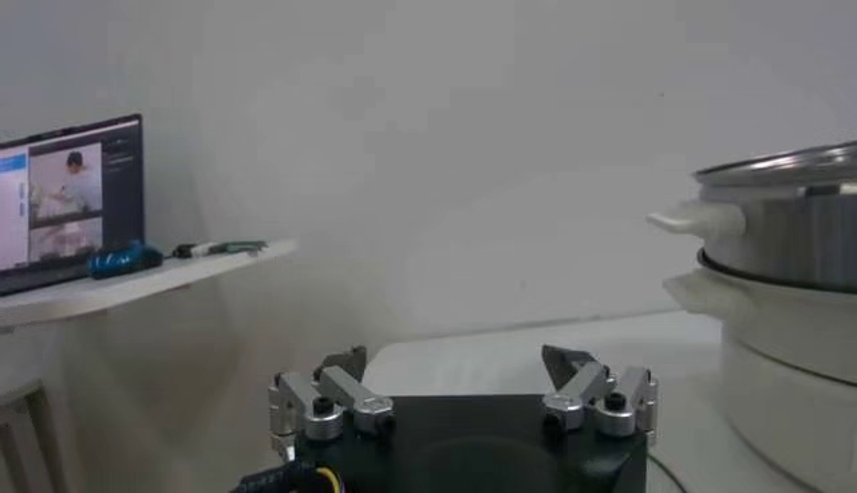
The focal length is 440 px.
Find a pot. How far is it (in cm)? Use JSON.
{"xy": [771, 216], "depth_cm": 27.5}
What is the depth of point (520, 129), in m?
0.687
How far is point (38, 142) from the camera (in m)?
0.767
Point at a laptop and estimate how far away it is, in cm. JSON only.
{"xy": [70, 168], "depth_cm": 74.8}
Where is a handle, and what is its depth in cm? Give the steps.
Position in the image: (710, 220)
Edge pixels: (653, 214), (744, 224)
Apparent size = √((744 − 653)² + (224 − 214)²) = 92 px
Real size ≈ 6.8 cm
Distance from the camera = focal length × real size ÷ apparent size = 440 × 6.8 ÷ 92 = 32.5 cm
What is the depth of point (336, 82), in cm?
73.3
